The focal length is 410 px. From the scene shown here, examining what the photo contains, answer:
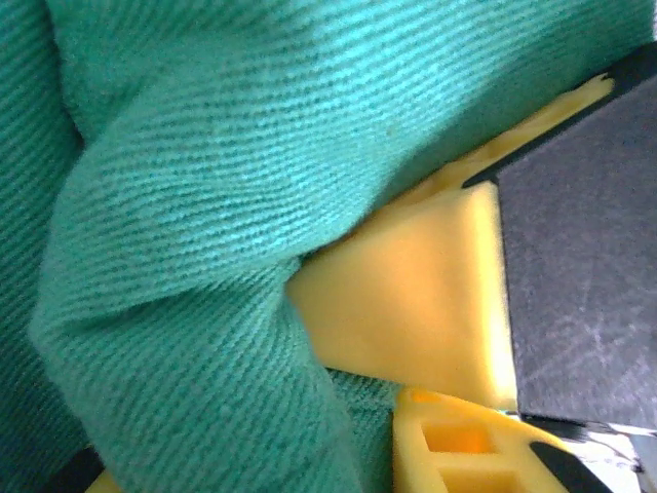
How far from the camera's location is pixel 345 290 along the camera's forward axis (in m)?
0.064

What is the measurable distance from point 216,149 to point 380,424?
2.08 inches

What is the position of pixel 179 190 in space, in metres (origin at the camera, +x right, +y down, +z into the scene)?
(-0.017, -0.007, 0.049)

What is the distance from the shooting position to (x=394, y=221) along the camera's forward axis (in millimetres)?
60

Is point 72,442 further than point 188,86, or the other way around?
point 72,442

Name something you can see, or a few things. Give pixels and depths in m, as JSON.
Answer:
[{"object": "green cloth", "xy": [205, 205], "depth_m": 0.050}]

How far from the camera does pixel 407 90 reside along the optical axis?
5.2 centimetres

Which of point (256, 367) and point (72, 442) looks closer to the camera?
point (256, 367)

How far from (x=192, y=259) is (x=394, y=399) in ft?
0.158

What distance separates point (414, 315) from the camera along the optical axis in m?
0.060

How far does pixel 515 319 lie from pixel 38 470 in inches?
3.49

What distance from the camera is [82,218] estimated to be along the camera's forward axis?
0.167 feet

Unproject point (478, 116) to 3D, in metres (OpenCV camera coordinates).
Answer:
(0.024, -0.020, 0.061)

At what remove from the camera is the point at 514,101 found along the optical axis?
62 millimetres

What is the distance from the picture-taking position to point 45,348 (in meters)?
0.052

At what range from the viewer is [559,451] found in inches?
2.42
